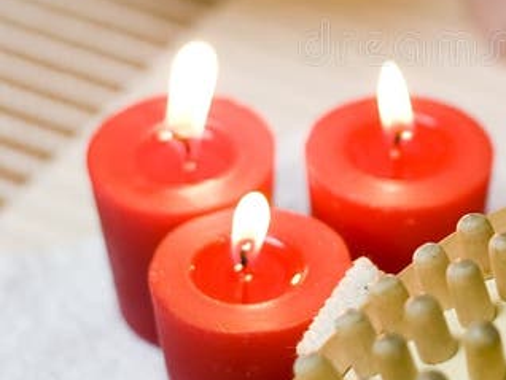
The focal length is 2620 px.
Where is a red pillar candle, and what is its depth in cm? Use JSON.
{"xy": [172, 169], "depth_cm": 57.2}
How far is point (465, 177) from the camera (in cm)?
55.8
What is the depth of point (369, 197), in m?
0.554
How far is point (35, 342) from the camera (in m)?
0.579
